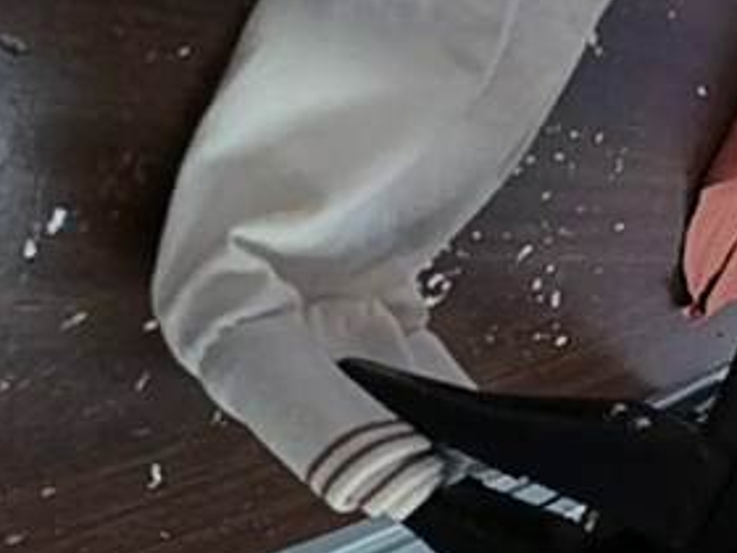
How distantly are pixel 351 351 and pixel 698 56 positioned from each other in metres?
0.207

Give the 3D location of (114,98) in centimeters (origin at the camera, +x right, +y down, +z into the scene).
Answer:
(-4.5, -3.1, 14.9)

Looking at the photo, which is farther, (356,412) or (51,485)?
(51,485)

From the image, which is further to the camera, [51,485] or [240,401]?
[51,485]

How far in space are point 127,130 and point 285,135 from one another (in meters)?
0.033

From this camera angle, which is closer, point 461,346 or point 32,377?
point 32,377

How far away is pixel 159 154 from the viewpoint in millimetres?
163

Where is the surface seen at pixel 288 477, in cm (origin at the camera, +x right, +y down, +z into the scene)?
(-2.4, 6.0, 26.0)

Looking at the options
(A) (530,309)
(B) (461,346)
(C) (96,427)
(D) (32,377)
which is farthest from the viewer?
(A) (530,309)

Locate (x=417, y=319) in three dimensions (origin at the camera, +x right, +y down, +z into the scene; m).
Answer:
(0.012, 0.011, 0.219)

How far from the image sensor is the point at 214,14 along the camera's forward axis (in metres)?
0.155

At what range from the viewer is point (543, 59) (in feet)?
0.713

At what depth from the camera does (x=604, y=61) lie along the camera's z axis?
264 mm

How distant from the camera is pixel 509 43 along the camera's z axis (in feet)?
0.665

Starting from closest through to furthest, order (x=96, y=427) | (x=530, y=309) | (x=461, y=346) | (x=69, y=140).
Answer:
(x=69, y=140) < (x=96, y=427) < (x=461, y=346) < (x=530, y=309)

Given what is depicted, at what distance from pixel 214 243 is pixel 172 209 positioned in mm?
10

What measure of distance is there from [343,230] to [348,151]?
0.66 inches

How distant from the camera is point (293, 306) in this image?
0.556 ft

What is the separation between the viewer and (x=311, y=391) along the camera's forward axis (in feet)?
0.518

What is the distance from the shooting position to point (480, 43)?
0.639 feet

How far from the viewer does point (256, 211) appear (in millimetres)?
172

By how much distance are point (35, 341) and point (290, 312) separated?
1.99 inches

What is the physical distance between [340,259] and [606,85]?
129mm
